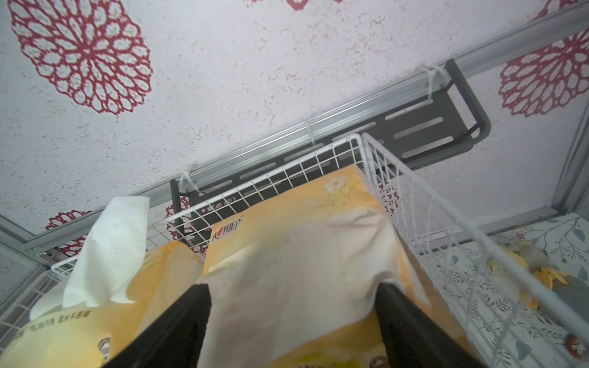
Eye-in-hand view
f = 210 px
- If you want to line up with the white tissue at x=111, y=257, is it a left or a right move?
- left
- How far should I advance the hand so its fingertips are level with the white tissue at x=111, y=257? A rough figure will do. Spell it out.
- four centimetres
